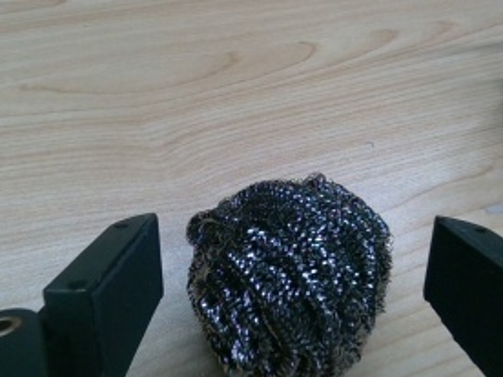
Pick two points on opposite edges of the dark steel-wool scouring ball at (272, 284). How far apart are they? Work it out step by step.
True size ≈ 5.1 cm
Endpoints: (188, 287), (386, 281)
Size in pixels = √((386 - 188)² + (287 - 281)²) = 198 px
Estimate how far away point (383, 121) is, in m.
0.185
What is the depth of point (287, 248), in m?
0.091
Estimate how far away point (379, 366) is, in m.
0.132
